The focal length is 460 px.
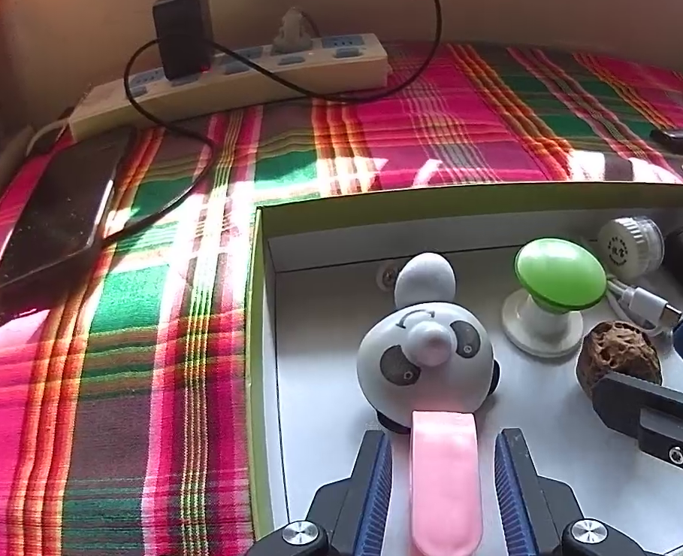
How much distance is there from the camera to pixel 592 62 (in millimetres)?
399

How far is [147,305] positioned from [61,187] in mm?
137

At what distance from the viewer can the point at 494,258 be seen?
0.19 metres

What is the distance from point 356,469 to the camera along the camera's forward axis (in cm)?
9.8

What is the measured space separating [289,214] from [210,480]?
9.8 centimetres

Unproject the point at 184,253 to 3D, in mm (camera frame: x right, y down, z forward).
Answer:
(-76, -13, 214)

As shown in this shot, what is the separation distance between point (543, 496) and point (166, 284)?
0.575 feet

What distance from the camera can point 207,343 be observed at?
175mm

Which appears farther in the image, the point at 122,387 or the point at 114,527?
the point at 122,387

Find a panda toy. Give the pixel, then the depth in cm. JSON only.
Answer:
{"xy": [424, 355], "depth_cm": 13.5}

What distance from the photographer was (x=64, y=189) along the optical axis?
25.5 cm

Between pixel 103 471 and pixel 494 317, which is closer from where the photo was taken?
pixel 103 471

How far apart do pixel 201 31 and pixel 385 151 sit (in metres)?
0.19

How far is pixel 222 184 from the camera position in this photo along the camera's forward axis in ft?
0.82

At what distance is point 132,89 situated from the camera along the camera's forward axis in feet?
1.06

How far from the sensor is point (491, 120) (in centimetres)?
29.0

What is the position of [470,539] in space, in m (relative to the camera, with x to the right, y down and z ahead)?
(0.028, 0.061, 0.093)

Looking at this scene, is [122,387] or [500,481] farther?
[122,387]
